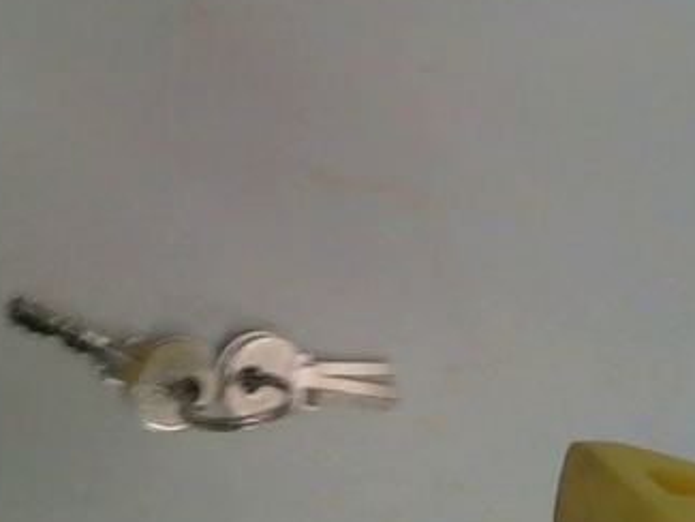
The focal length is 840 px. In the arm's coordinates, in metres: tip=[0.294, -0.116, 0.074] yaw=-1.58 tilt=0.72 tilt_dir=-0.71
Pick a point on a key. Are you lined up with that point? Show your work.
Key: pixel (199, 375)
Going straight down, the gripper lands at: (91, 403)
Error right in the image ~ 0.020 m
Error up in the image ~ 0.003 m
Image right, in the arm's axes = (cos(yaw), sin(yaw)) = (cos(-1.58), sin(-1.58)) = (-0.009, -1.000)
Image up, in the arm's axes = (-sin(yaw), cos(yaw)) = (1.000, -0.009)
Move = error right * image right + error up * image up = 0.020 * (-0.009, -1.000) + 0.003 * (1.000, -0.009) = (0.003, -0.020) m
Target = tip + move = (0.294, -0.116) + (0.003, -0.020) = (0.297, -0.136) m
Length of the move = sqrt(0.003**2 + (-0.020)**2) = 0.02022 m
Lined up (within 0.02 m)? 0.02022 >= 0.02, so no
